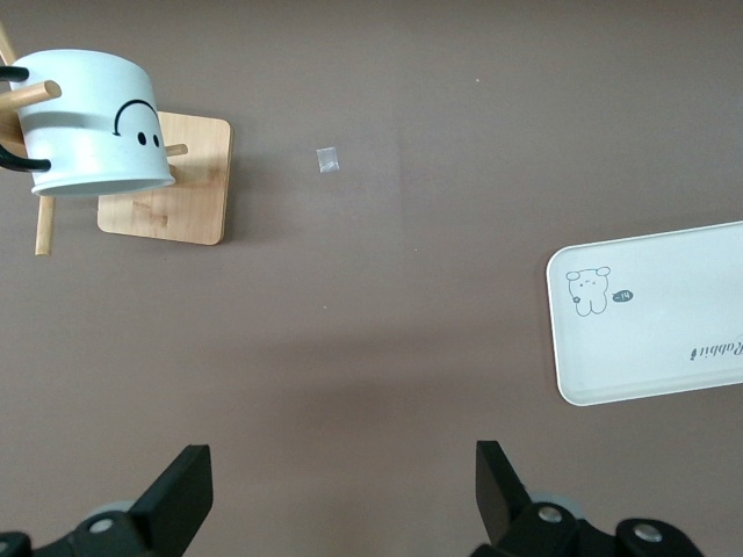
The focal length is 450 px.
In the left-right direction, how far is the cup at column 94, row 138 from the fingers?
Estimate: 7.0 in to the left.
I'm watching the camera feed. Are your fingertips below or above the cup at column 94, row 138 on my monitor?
In the photo, the fingertips are below the cup at column 94, row 138.
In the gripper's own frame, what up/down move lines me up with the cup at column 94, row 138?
The gripper should go 5.8 in up.
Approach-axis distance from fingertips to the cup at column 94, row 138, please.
5.8 in forward.
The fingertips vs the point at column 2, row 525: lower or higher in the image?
The fingertips are higher in the image.
